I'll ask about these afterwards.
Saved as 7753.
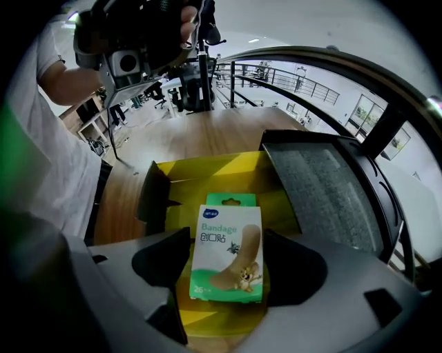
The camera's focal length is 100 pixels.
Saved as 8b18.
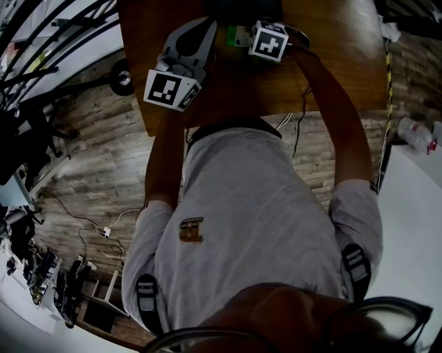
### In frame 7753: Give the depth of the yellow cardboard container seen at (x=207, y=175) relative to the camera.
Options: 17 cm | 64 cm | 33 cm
17 cm

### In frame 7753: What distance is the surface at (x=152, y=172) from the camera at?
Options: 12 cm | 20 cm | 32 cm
12 cm

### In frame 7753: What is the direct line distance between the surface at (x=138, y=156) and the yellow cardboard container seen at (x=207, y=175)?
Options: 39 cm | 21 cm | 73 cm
21 cm

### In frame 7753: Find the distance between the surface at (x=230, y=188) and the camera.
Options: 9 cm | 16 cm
16 cm

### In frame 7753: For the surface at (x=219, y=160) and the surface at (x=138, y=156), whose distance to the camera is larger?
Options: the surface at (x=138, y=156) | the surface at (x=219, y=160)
the surface at (x=138, y=156)

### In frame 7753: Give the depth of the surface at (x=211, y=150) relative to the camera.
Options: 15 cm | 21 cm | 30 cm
21 cm

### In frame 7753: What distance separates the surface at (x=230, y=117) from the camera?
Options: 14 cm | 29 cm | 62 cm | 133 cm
29 cm

